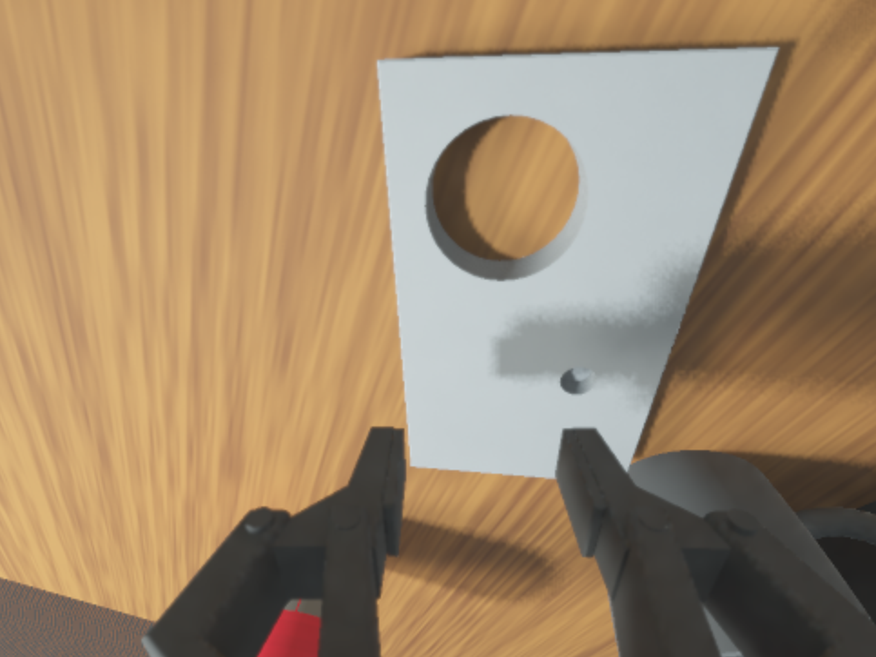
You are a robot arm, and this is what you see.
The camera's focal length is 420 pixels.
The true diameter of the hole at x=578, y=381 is 1.1 cm.
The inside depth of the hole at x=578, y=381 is 0.7 cm.
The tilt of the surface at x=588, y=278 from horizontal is 0 degrees.
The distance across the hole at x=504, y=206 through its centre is 4.1 cm.
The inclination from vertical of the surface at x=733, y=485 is 5 degrees.
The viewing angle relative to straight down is 32 degrees.
